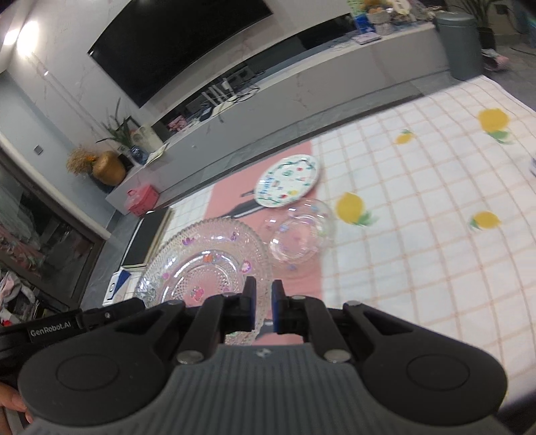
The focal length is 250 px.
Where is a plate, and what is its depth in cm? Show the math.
Pixel: (287, 180)
Opposite edges: (257, 202), (317, 160)
Apparent size = √((317 - 257)² + (202 - 160)²) = 73 px
Physical size ≈ 15.3 cm
Distance = focal length × physical size / apparent size = 250 × 15.3 / 73 = 52.4 cm
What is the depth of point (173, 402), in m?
0.039
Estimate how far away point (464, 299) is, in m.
0.219
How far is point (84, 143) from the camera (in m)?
2.024
